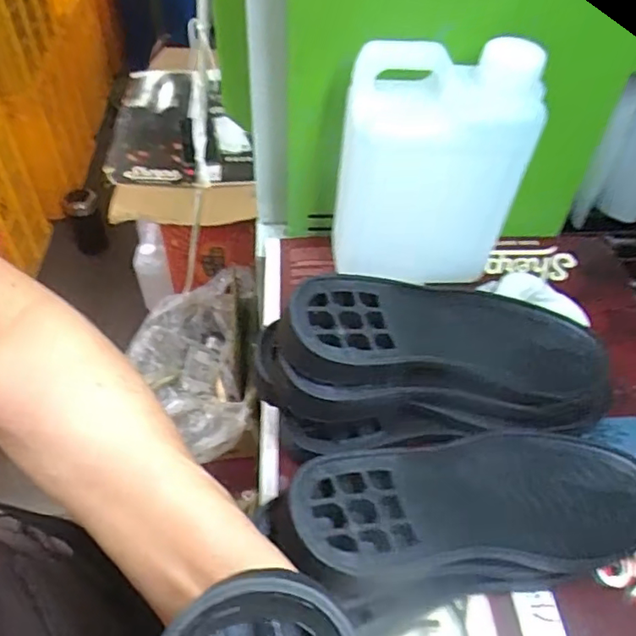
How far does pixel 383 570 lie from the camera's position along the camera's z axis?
28.3 centimetres

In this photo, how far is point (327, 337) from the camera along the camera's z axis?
336 mm

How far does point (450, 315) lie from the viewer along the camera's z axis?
1.301ft

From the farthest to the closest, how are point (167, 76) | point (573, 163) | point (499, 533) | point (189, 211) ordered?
point (167, 76) → point (189, 211) → point (573, 163) → point (499, 533)

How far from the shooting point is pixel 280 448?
1.317 feet

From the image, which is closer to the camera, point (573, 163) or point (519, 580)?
point (519, 580)

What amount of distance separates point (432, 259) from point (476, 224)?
50mm

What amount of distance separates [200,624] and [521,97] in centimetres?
35.7

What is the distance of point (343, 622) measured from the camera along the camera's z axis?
0.568ft

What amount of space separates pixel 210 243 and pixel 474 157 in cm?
94.9

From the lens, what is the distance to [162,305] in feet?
4.045

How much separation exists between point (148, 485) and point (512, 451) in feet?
0.743

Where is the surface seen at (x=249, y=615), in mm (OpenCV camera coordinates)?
(-21, 90, 175)

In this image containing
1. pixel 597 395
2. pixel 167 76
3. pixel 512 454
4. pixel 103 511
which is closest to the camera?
pixel 103 511

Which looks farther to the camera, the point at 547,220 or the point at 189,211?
the point at 189,211

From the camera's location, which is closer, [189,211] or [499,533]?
[499,533]

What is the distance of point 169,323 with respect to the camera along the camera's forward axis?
1207mm

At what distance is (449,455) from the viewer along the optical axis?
344mm

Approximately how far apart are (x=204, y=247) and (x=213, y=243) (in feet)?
0.101

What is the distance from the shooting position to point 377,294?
37.2cm

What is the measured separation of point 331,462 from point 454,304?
15.6 cm

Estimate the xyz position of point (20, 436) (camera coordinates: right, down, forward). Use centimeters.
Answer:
(-14.3, 5.7, 27.8)

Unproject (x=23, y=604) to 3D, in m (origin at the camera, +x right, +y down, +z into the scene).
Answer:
(-0.152, 0.148, 0.300)
